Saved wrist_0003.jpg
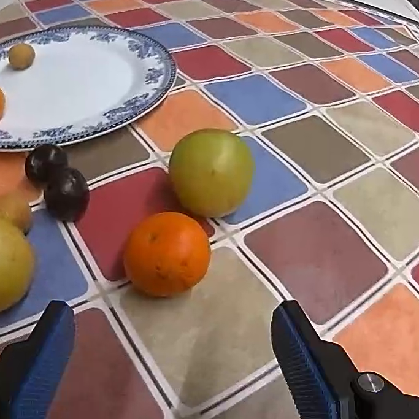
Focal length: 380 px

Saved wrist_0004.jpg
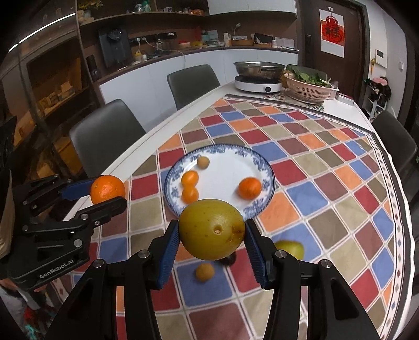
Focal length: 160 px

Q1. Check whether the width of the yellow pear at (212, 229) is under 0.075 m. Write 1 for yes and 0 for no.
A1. 1

